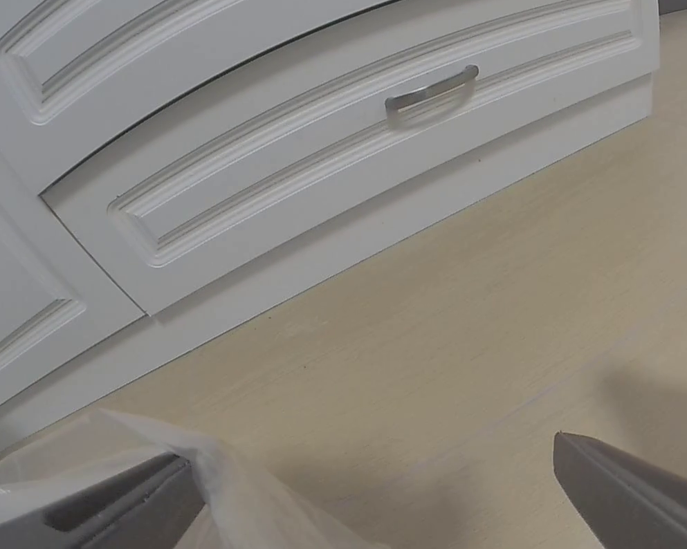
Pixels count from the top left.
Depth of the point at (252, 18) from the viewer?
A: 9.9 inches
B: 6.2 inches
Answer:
A
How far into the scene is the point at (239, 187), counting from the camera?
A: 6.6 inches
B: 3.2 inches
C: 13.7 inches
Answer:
C
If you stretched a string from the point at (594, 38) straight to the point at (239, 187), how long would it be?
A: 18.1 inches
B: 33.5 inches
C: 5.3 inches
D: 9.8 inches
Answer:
A
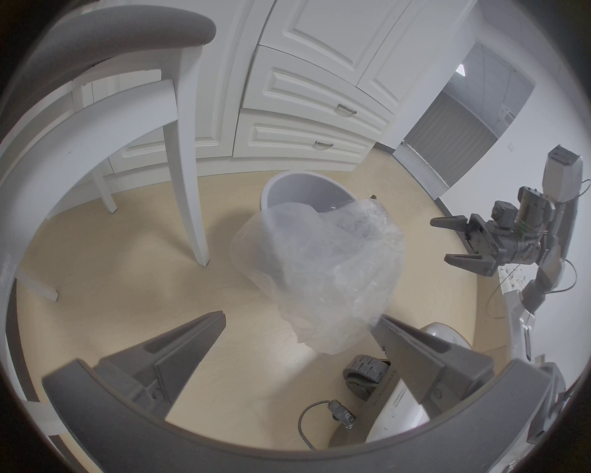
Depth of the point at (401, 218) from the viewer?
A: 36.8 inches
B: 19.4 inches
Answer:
A
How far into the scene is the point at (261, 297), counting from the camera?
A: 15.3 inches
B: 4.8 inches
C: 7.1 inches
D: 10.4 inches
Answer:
A
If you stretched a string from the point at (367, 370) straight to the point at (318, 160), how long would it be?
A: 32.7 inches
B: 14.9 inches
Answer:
A
